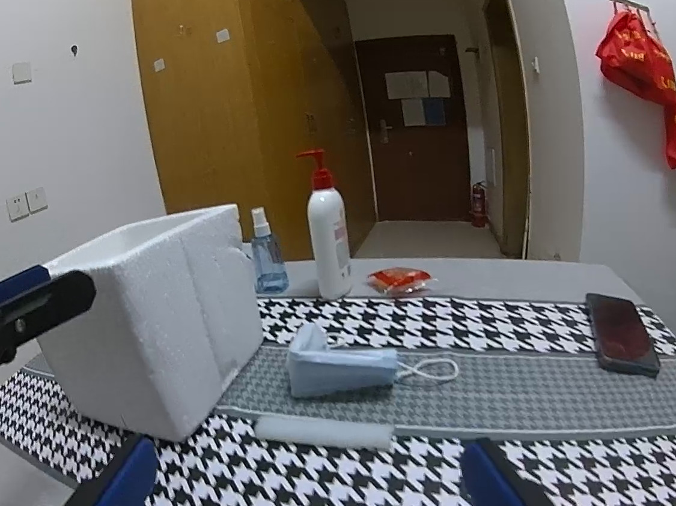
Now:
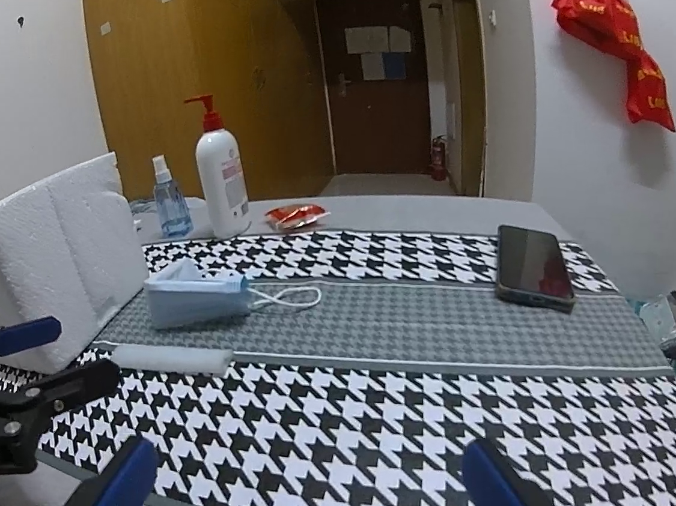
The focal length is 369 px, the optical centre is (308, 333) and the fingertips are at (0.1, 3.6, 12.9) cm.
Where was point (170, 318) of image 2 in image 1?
[314, 388]
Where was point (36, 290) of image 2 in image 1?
[169, 352]
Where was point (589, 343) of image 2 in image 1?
[674, 404]
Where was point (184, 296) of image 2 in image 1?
[337, 369]
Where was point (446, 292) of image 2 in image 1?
[560, 362]
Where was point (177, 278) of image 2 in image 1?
[317, 347]
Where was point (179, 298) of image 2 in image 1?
[332, 370]
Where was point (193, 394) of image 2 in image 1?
[363, 469]
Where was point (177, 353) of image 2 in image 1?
[335, 427]
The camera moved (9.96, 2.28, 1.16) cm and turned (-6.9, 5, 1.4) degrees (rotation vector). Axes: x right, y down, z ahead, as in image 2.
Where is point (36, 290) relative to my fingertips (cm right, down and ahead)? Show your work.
Match in image 1: (169, 352)
Lens distortion: too large to triangulate
Estimated depth ~ 24.8 cm
Right of the camera ~ -22.9 cm
Down from the camera ~ -3.7 cm
From the fingertips = (right, down, depth) - fingertips = (-22.9, -3.7, 24.8) - (0.1, 3.6, 12.9) = (-23.0, -7.3, 11.9) cm
Would the fingertips close on that exact spot? no
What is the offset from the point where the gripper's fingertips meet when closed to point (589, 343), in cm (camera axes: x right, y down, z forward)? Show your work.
Match in image 1: (674, 404)
Lens distortion: too large to triangulate
Estimated depth ~ 23.1 cm
Right of the camera ~ 22.5 cm
Down from the camera ~ 0.8 cm
From the fingertips = (right, down, depth) - fingertips = (22.5, 0.8, 23.1) - (0.1, 3.6, 12.9) = (22.4, -2.8, 10.2) cm
Would the fingertips close on that exact spot? no
